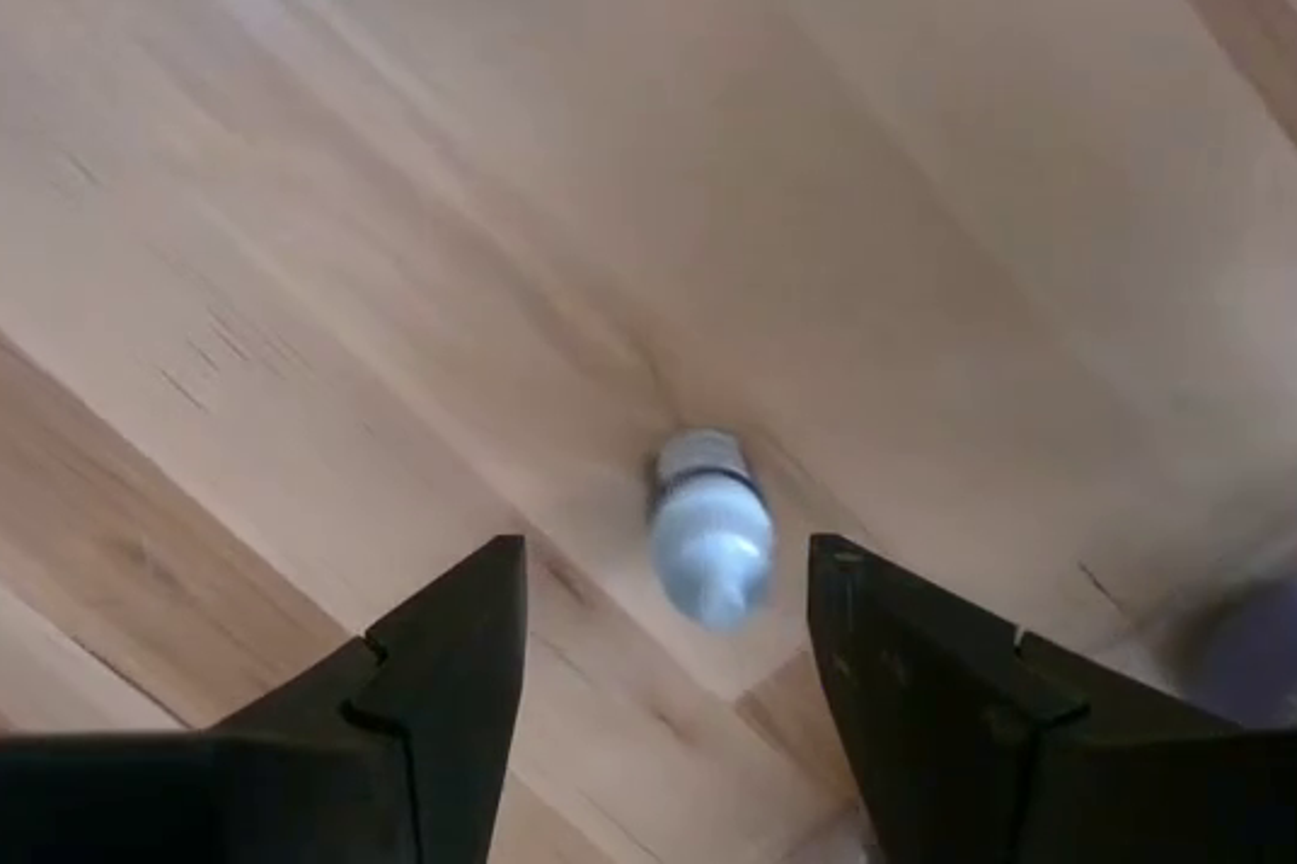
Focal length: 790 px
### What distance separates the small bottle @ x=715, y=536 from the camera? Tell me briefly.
Somewhere near 107mm.

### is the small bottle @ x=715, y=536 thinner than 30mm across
yep

